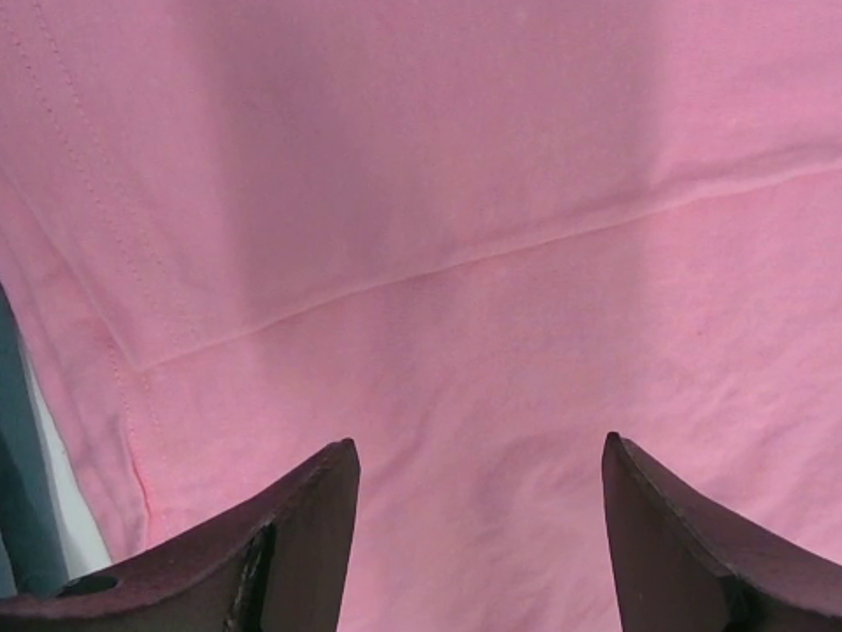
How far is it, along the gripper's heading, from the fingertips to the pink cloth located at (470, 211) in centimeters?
Looks like 7.7 centimeters.
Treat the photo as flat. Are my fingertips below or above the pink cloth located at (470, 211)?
In the photo, the fingertips are below the pink cloth located at (470, 211).
